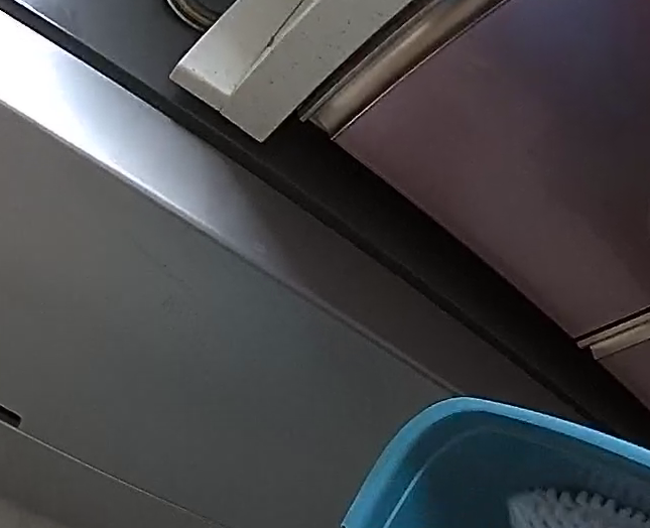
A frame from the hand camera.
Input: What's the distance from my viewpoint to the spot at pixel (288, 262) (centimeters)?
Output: I'd estimate 43.3 centimeters.
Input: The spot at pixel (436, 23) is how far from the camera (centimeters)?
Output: Close to 35.8 centimeters.
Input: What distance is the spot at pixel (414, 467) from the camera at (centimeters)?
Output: It's roughly 26.3 centimeters from the lens.
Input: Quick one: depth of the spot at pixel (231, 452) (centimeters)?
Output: It's about 64.1 centimeters away.
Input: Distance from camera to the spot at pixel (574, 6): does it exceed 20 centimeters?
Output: Yes.
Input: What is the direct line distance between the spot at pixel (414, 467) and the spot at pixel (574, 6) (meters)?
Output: 0.273 meters
